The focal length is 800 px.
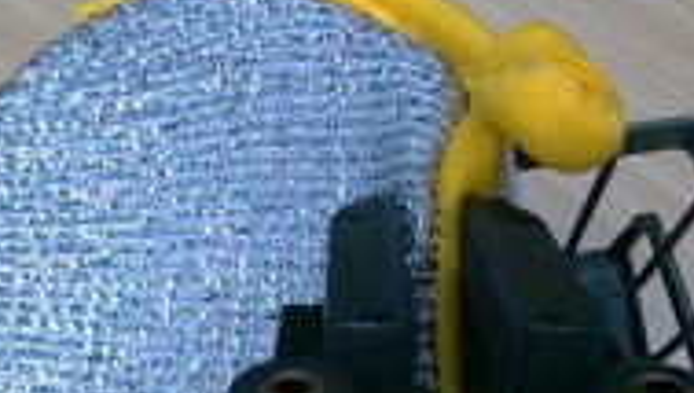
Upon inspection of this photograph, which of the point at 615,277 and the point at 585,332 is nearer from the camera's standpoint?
the point at 585,332

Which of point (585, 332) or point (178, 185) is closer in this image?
point (585, 332)

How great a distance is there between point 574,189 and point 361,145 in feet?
0.639

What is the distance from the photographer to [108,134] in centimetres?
10.6

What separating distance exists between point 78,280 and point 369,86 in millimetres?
44

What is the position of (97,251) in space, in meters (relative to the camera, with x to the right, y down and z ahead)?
(-0.032, 0.007, 0.102)

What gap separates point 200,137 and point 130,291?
21 millimetres

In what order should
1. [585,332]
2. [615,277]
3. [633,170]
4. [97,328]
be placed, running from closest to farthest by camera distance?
[585,332] < [97,328] < [615,277] < [633,170]

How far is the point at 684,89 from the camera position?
0.296m

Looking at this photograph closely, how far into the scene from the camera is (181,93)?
0.343 feet

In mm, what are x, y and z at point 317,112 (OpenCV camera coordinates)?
(-4, -10, 101)

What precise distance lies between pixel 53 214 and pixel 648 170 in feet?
0.747

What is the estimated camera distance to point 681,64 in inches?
11.85

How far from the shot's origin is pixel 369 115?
10.0cm

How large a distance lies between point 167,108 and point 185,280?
0.89 inches

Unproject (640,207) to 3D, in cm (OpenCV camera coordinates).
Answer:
(10.1, 0.4, 27.3)

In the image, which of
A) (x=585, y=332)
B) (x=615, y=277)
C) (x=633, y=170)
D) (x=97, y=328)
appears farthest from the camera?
(x=633, y=170)

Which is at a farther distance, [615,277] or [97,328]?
[615,277]

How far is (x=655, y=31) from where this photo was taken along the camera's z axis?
308 mm

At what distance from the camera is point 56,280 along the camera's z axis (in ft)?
0.334

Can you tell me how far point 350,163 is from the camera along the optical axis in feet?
0.324

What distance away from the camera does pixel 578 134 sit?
0.090 metres

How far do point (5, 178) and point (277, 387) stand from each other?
57 millimetres
